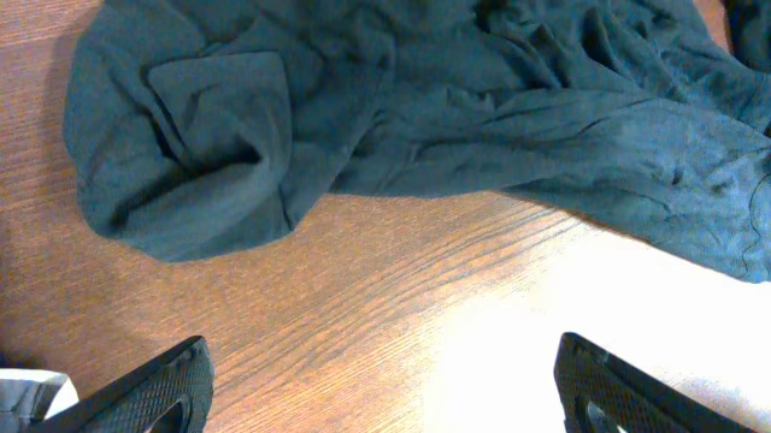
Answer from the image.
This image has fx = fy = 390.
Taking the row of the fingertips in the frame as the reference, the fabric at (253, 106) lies above it.
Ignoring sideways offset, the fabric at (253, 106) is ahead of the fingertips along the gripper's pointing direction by 187 mm.
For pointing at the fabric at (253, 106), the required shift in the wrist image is up.
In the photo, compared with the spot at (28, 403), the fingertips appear higher.
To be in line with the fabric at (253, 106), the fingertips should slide 86 mm to the left.
